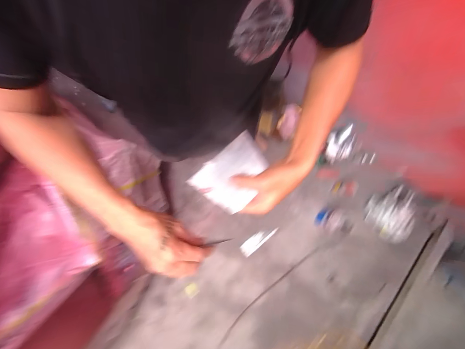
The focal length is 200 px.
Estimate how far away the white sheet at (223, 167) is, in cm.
34.6
